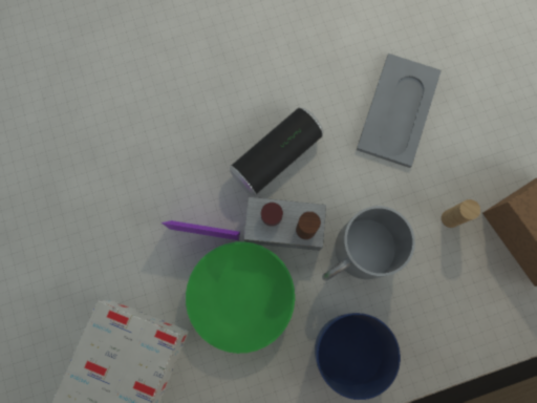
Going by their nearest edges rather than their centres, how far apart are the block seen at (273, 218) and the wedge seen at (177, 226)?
0.8 cm.
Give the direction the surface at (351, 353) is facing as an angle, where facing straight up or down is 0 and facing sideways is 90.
0 deg.
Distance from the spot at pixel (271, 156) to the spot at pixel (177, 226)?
15.3 cm.
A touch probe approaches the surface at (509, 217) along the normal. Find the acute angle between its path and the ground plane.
0 deg.
